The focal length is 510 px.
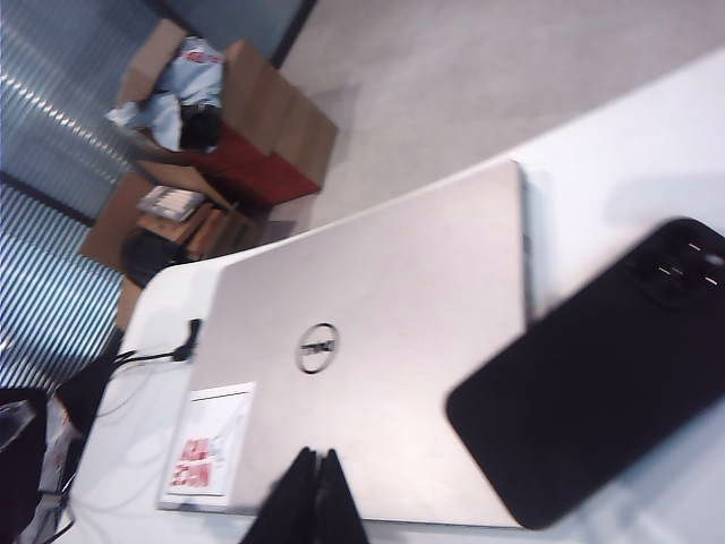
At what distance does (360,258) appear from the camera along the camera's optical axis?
40.2cm

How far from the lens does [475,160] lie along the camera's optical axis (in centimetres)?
138.5

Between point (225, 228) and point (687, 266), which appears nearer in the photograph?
point (687, 266)

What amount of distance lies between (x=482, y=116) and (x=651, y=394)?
132.1 cm

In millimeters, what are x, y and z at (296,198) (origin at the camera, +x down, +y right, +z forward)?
(-260, -266, 1877)

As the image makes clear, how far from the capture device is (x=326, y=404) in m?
0.356

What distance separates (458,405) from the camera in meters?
0.276

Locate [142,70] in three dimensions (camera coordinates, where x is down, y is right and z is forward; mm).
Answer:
(-539, -613, 1399)

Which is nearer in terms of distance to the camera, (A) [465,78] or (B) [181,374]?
(B) [181,374]

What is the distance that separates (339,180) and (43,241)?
1.175m

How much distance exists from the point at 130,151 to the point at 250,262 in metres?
1.912

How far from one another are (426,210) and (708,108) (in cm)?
18.1

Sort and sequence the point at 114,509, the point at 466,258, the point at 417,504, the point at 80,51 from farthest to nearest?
the point at 80,51 > the point at 114,509 > the point at 466,258 > the point at 417,504

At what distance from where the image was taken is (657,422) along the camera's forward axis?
228 mm

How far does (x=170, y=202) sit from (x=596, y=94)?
1.480 m

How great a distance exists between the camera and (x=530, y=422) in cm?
25.3

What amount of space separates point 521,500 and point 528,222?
176 millimetres

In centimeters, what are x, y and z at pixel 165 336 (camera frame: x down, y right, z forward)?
(7.4, -23.0, 58.5)

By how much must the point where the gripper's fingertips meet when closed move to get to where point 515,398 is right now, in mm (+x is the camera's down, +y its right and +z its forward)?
(28, 83, 166)

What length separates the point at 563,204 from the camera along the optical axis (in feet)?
1.091

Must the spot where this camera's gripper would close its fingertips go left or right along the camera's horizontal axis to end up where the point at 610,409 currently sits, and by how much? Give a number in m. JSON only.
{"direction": "right", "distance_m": 0.120}

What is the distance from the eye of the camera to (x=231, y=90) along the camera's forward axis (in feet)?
5.041

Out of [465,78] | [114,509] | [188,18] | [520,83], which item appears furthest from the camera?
[188,18]

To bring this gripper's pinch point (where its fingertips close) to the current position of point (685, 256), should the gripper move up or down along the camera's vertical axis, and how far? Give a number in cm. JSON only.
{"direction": "up", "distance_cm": 4.4}

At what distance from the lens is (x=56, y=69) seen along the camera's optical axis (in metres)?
1.916

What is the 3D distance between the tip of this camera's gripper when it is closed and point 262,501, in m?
0.292

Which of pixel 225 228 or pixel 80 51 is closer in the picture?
pixel 225 228
